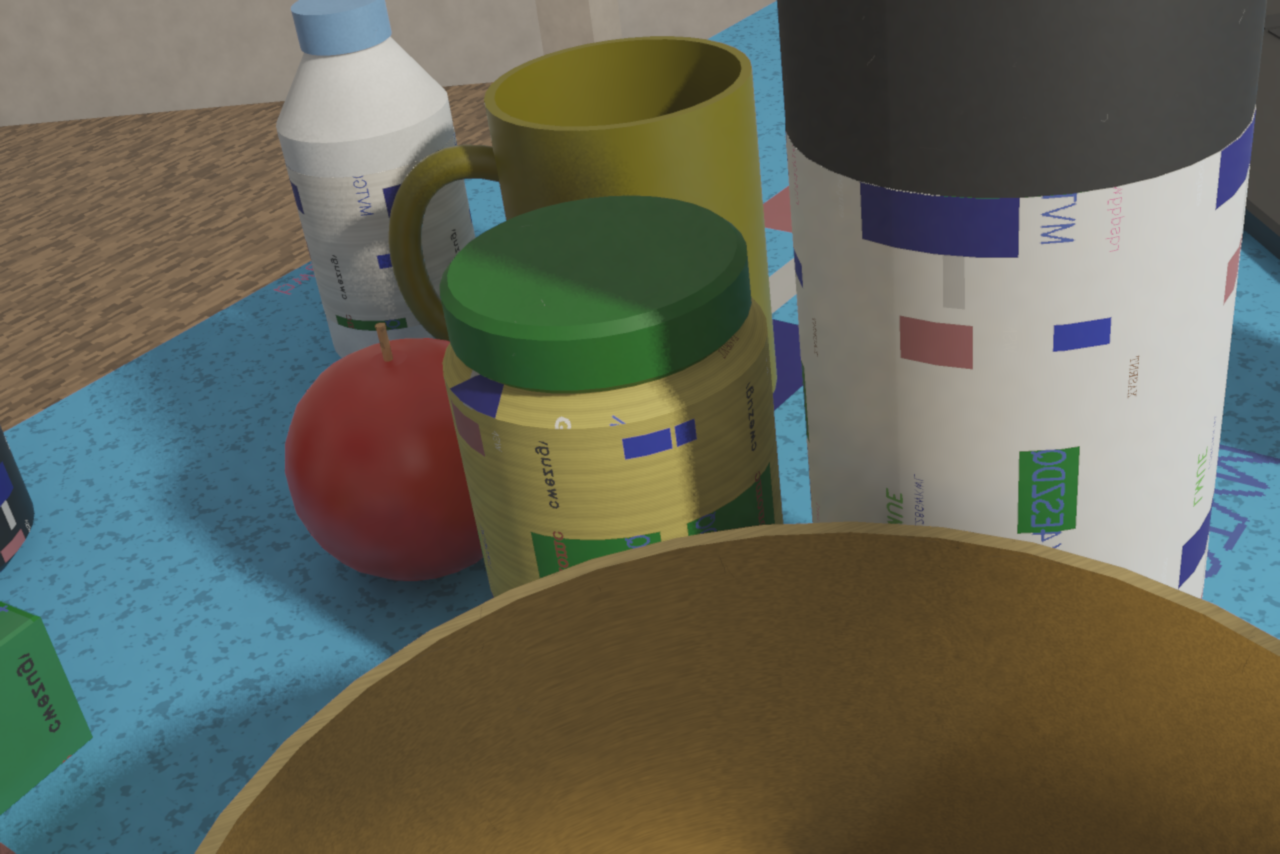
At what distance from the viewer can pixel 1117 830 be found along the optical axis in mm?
247

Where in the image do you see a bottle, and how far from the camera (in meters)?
(361,164), 0.468 meters

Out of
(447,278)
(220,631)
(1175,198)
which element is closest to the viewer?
(1175,198)

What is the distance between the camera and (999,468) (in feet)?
0.786

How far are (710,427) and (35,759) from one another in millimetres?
187

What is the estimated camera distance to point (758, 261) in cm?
43.6

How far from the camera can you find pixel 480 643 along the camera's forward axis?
23.5 cm

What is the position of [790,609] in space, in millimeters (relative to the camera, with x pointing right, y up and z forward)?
(26, -31, 251)

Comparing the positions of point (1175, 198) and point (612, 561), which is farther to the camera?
point (612, 561)

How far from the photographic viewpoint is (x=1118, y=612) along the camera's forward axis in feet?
0.741

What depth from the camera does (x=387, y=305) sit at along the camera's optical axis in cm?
49.5

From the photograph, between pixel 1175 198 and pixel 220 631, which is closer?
pixel 1175 198

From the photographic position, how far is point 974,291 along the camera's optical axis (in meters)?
0.223

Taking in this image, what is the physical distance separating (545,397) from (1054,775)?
0.381ft

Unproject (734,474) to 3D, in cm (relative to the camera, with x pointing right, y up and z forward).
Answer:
(1.9, -1.0, 29.9)

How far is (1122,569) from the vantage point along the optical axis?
225mm

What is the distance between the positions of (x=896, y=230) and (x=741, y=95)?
0.192 m

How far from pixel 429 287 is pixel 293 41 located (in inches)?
102.94
